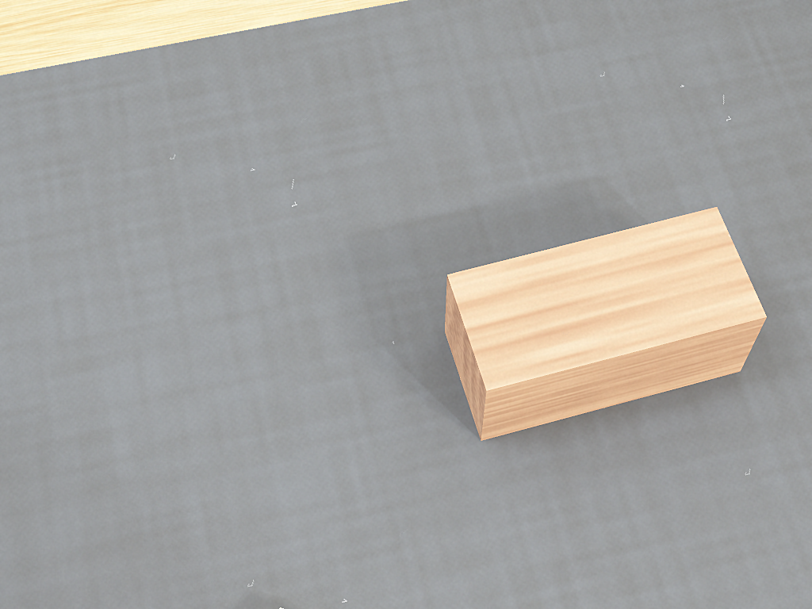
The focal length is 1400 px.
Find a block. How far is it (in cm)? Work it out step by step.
Location: (600, 322)
Endpoints: (455, 360), (750, 281)
Span in pixels = √((750 - 455)² + (360 - 281)²) = 305 px
Actual span ≈ 9.2 cm
Distance = focal length × actual span / span in pixels = 1400 × 9.2 / 305 = 42.2 cm
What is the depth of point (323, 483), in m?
0.429
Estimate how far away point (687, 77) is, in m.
0.499
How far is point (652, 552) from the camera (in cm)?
41.8
